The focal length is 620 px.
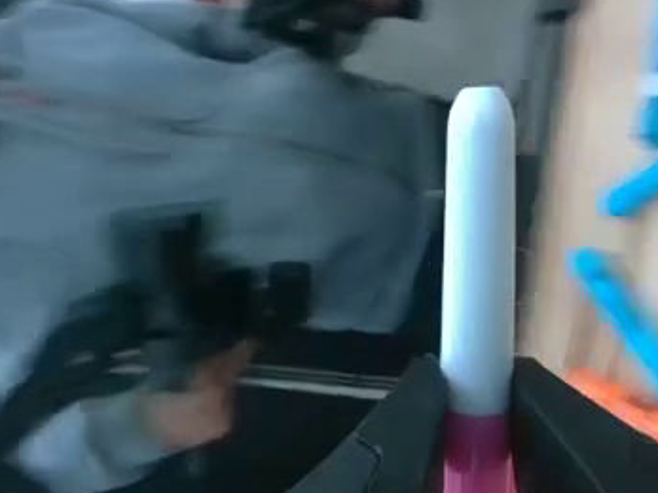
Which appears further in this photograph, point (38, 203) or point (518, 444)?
point (38, 203)

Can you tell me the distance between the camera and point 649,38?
1.193 ft

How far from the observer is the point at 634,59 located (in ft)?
1.228

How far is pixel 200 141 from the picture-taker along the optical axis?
61.3cm

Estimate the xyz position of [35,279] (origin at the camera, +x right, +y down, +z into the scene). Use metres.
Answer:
(-0.256, 0.030, 0.581)

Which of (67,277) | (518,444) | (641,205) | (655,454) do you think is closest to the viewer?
(655,454)

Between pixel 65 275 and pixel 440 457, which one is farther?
pixel 65 275

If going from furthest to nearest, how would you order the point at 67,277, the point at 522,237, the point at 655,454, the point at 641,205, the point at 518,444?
the point at 67,277 > the point at 522,237 > the point at 641,205 > the point at 518,444 > the point at 655,454

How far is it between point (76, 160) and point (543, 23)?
430 mm

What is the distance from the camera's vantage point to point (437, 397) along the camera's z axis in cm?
8.6

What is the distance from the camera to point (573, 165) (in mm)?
417

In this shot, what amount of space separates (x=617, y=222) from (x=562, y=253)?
55 mm

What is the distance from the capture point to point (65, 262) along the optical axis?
58.3 cm

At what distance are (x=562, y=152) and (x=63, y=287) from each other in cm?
44.1

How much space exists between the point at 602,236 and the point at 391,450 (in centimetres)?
34.6

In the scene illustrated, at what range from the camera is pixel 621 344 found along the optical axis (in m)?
0.336

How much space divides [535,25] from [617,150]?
176mm

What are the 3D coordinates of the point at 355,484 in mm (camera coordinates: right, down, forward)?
(3, 24, 62)

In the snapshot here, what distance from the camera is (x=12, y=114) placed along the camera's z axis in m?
0.607

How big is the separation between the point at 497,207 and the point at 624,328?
0.267 metres

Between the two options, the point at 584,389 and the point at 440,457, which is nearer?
the point at 440,457

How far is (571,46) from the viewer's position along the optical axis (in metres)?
0.449

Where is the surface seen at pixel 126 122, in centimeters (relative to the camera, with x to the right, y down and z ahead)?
(-18.6, -11.5, 61.3)
